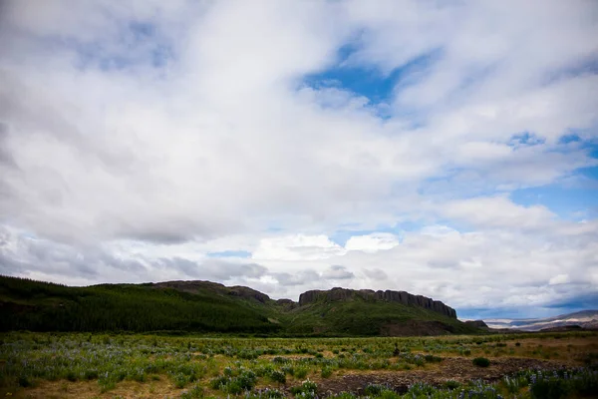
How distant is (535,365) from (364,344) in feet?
83.1

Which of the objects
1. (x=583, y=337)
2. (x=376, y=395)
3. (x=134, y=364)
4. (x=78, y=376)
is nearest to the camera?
(x=376, y=395)

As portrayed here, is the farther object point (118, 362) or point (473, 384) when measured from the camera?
point (118, 362)

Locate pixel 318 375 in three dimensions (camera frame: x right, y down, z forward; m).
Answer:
(1.05, 9.48, 16.69)

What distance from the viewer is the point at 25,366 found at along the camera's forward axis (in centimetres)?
1548

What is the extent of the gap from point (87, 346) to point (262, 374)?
20.8m

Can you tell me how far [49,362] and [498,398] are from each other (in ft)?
70.6

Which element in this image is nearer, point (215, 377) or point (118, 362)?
point (215, 377)

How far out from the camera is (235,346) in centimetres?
3553

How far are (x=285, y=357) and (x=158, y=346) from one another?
1527 centimetres

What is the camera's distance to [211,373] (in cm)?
1677

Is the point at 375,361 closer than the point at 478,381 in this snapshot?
No

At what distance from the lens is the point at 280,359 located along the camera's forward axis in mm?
21547

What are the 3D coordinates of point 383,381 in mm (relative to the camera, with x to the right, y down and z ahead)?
(4115, 8888, 15133)

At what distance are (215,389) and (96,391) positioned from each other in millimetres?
5020

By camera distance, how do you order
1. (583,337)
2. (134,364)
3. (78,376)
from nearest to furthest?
(78,376) < (134,364) < (583,337)

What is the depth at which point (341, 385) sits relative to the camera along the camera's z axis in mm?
14555

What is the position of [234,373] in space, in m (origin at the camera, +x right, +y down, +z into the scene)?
(-3.33, 9.01, 16.05)

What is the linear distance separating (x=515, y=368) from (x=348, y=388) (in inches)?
437

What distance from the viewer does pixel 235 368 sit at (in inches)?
692

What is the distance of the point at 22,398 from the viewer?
11.1m

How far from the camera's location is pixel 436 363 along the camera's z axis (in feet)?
65.8

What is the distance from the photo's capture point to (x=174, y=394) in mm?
13156
